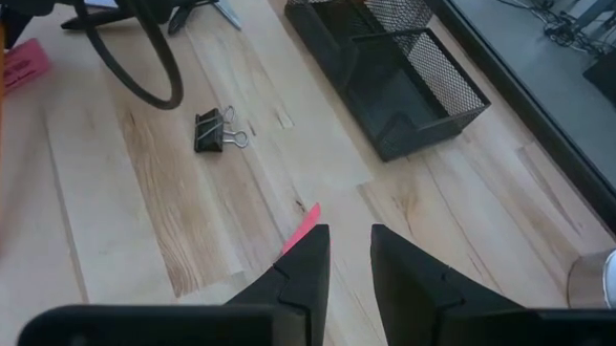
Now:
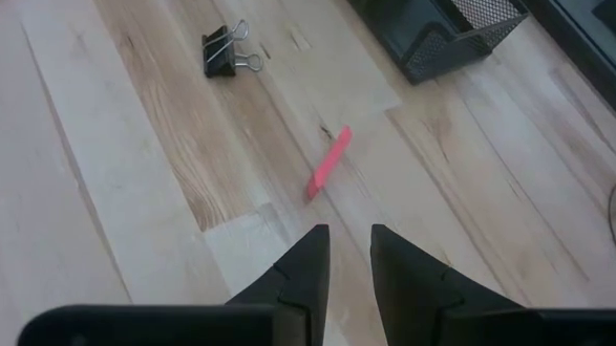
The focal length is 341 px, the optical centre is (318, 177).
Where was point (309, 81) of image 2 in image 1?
[288, 157]
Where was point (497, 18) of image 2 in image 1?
[465, 104]
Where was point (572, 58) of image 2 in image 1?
[538, 137]
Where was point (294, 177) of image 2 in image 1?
[266, 248]
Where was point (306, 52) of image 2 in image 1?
[289, 130]
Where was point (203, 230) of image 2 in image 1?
[177, 296]
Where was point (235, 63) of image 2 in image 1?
[223, 140]
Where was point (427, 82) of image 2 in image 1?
[399, 159]
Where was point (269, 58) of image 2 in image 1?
[254, 135]
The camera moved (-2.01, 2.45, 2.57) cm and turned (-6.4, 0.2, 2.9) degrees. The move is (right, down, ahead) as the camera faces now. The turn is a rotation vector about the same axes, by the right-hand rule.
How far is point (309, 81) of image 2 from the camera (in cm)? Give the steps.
Match in image 1: (288, 157)
Lens distortion: small
Without the rotation = (288, 157) rotated by (6.4, -0.2, -2.9) degrees = (284, 120)
Parallax in y = 120 - 81 = 39 px
Pixels from centre = 120 - 177 = -57 px
Depth = (focal length * move down - pixels from centre * move ahead) / parallax = (341 * 2.45 - (-57) * 2.57) / 39 = (835.45 - (-146.49)) / 39 = 981.94 / 39 = 25.2 cm
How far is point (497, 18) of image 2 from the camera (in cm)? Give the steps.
Match in image 1: (465, 104)
Lens distortion: small
Without the rotation = (465, 104) rotated by (6.4, -0.2, -2.9) degrees = (463, 56)
Parallax in y = 56 - 18 = 38 px
Pixels from centre = 56 - 177 = -121 px
Depth = (focal length * move down - pixels from centre * move ahead) / parallax = (341 * 2.45 - (-121) * 2.57) / 38 = (835.45 - (-310.97)) / 38 = 1146.42 / 38 = 30.2 cm
